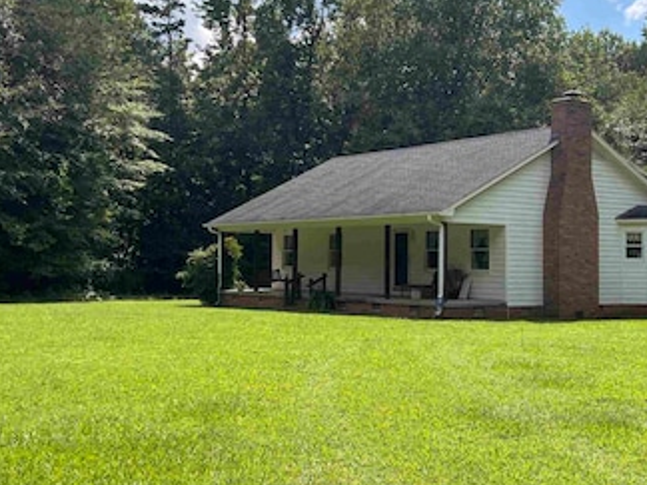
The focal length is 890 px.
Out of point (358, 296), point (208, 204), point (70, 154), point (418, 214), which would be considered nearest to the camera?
point (418, 214)

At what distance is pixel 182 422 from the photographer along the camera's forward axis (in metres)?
6.57

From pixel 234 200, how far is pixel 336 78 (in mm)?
7869

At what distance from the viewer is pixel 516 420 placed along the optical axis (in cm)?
663

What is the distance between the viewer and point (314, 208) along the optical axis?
2388cm

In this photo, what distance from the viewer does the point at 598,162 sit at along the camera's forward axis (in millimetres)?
21611

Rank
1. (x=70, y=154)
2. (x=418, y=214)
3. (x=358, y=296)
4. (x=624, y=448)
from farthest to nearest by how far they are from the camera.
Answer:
1. (x=70, y=154)
2. (x=358, y=296)
3. (x=418, y=214)
4. (x=624, y=448)

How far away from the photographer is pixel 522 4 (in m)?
42.0

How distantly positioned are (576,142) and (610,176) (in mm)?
1608

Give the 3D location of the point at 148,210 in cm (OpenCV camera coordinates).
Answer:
(-734, -136, 3774)

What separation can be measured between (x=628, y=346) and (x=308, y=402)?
6.30m

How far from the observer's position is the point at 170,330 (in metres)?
14.7

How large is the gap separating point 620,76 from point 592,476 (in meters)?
48.3

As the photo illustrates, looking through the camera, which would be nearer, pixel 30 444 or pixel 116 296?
pixel 30 444

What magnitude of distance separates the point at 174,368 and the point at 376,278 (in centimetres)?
1542

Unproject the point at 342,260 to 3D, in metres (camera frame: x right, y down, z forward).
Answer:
(0.56, 0.51, 25.81)

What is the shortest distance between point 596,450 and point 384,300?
15.7 metres

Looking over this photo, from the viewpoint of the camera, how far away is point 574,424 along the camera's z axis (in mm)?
6488

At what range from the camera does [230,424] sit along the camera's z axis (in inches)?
257

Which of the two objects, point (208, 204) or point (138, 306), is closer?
point (138, 306)

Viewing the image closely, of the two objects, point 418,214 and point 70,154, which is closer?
point 418,214

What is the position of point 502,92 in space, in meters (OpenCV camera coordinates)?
(8.13, -6.81, 39.89)

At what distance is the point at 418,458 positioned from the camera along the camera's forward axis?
5498 mm
